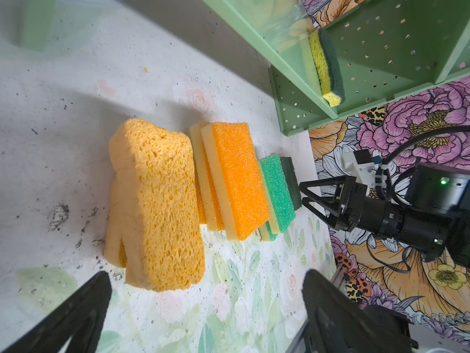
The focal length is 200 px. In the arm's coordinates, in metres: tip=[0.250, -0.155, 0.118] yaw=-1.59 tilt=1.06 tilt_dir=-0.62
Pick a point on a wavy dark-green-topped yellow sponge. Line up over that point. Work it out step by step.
Wavy dark-green-topped yellow sponge: pixel (322, 46)
Spot straight below the gripper: (153, 275)
Gap right in the picture ≈ 0.231 m
Gap up in the picture ≈ 0.304 m
Picture right, in the arm's axes = (cos(yaw), sin(yaw)) = (cos(-1.59), sin(-1.59)) = (-0.019, -1.000)
Picture up, in the arm's axes = (-sin(yaw), cos(yaw)) = (1.000, -0.019)
Move = gap right × picture right + gap up × picture up = 0.231 × (-0.019, -1.000) + 0.304 × (1.000, -0.019) = (0.300, -0.237) m
Target = tip + move = (0.250, -0.155) + (0.300, -0.237) = (0.550, -0.392) m
Length of the move = √(0.300² + (-0.237)²) = 0.382 m
Lined up to begin with (within 0.02 m)? 0.382 ≥ 0.02, so no
